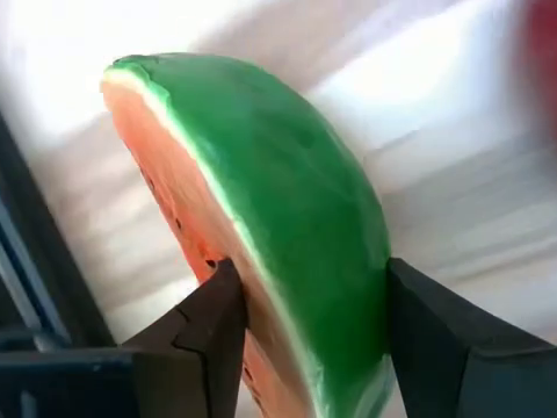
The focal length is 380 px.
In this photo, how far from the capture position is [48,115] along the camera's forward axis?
180 millimetres

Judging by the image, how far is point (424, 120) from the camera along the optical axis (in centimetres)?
13.0

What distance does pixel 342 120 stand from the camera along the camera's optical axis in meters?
0.138

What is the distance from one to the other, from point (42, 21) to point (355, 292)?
18.6 cm

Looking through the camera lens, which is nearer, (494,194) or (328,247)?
(328,247)

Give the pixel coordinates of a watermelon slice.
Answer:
(272, 221)

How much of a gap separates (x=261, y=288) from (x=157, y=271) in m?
0.112

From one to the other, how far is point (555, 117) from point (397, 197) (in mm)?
53

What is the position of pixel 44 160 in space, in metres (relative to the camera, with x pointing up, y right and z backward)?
(0.024, -0.117, -0.186)

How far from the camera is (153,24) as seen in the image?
15.5cm

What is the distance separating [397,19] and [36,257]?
0.627 ft

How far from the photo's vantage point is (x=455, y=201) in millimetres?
131

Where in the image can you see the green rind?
(363, 289)

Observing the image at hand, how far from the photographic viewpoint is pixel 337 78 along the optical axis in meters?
0.136

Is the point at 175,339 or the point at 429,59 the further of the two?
the point at 429,59

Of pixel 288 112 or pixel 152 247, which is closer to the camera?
pixel 288 112

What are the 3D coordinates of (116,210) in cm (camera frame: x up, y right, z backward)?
(-0.1, -7.7, -17.7)

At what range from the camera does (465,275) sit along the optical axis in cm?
13.4

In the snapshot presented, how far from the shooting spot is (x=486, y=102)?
0.403ft
